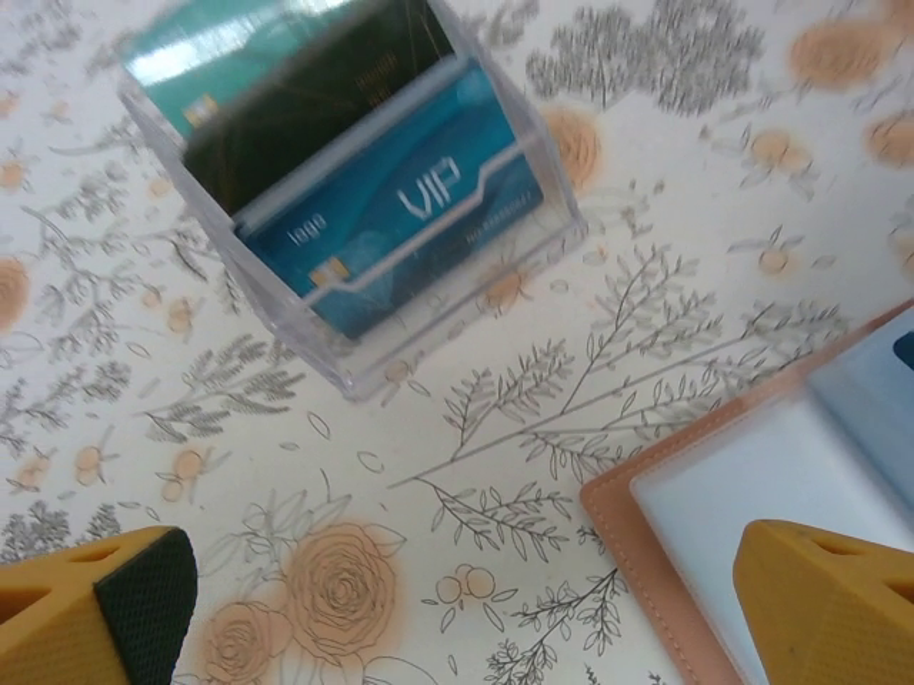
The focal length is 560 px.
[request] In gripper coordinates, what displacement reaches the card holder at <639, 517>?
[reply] 5.5 cm to the right; 4.9 cm down; 6.2 cm forward
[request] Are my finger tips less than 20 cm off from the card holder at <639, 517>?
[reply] Yes
